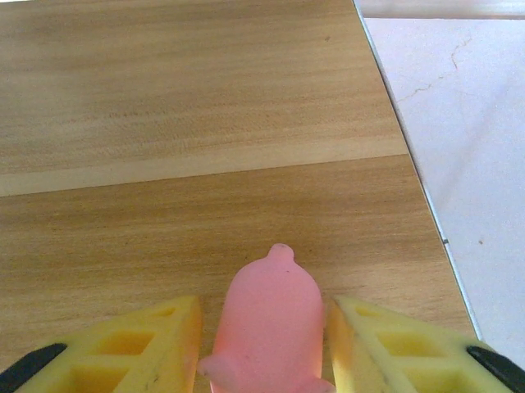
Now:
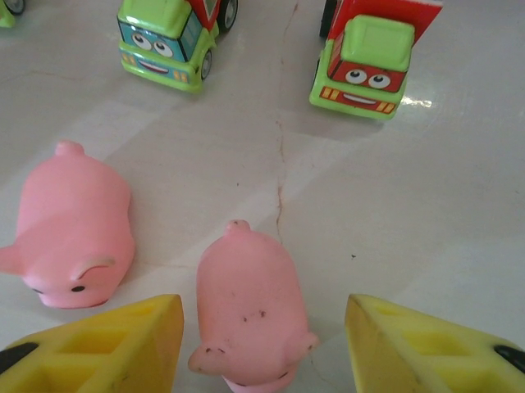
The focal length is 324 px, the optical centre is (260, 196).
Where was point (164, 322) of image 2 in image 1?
on the gripper
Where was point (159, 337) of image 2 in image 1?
on the gripper
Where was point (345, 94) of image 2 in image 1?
out of view
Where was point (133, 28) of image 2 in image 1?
out of view
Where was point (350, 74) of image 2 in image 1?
out of view
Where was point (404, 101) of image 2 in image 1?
out of view
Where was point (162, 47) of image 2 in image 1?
out of view
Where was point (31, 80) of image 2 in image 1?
out of view
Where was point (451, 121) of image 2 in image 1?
out of view
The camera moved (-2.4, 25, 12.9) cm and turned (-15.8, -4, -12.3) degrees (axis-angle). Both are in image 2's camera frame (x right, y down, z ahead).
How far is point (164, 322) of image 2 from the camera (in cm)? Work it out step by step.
Same point in image 1: it moves with the camera, so can't triangulate
Depth by eye ≈ 7.9 cm
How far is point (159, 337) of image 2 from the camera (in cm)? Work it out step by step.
Same point in image 1: it moves with the camera, so can't triangulate
Depth by eye ≈ 7.5 cm
